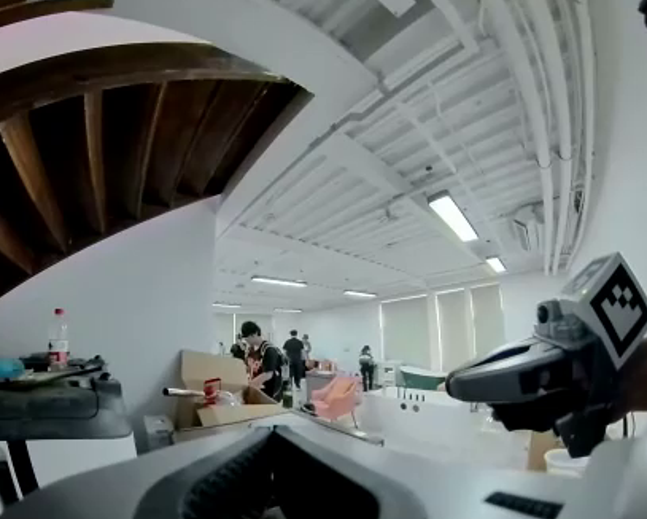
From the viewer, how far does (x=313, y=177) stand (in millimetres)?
2253

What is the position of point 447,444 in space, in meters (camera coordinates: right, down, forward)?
(1.792, 2.312, 2.523)

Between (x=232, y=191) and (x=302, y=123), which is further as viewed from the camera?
(x=232, y=191)

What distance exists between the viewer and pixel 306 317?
6990mm

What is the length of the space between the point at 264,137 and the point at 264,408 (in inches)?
66.99

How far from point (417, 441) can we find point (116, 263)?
4.126 meters

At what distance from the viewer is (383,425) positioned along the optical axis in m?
3.220

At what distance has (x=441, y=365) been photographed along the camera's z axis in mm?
5614

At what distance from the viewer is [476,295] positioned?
5678 millimetres

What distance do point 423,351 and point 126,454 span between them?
6.560m

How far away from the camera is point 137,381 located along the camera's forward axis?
1.202 metres

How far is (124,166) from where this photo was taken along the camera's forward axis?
976mm

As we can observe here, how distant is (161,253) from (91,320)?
0.724m

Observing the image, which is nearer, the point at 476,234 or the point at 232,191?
the point at 232,191

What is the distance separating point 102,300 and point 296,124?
1.687 meters

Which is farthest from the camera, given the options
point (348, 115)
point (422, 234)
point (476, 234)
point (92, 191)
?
point (422, 234)

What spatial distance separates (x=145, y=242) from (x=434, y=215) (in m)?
2.776

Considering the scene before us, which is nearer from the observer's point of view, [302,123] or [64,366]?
[64,366]

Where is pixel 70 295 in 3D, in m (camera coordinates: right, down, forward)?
(-1.628, 0.148, 1.021)

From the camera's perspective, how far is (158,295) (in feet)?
4.919

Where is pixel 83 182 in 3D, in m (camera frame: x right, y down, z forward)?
(-1.058, -0.429, 0.771)

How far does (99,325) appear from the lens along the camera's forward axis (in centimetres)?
112.0

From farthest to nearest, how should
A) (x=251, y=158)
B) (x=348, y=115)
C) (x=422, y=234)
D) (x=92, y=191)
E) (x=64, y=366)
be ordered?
1. (x=422, y=234)
2. (x=251, y=158)
3. (x=348, y=115)
4. (x=92, y=191)
5. (x=64, y=366)
